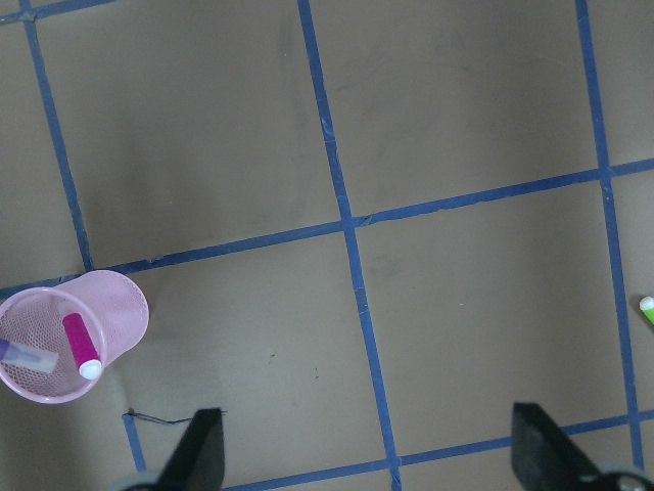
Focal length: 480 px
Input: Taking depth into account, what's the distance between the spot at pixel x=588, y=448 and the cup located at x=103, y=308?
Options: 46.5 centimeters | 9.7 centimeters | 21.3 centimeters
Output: 46.5 centimeters
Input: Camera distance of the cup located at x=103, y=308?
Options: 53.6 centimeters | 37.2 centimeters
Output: 37.2 centimeters
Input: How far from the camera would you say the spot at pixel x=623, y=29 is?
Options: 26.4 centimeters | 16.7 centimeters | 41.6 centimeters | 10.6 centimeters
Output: 41.6 centimeters
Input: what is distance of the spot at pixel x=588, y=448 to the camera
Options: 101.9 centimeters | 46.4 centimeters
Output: 46.4 centimeters
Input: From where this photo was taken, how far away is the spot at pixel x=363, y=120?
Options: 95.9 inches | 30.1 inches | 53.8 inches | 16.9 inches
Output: 16.9 inches
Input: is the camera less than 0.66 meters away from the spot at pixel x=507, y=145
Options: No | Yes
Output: Yes
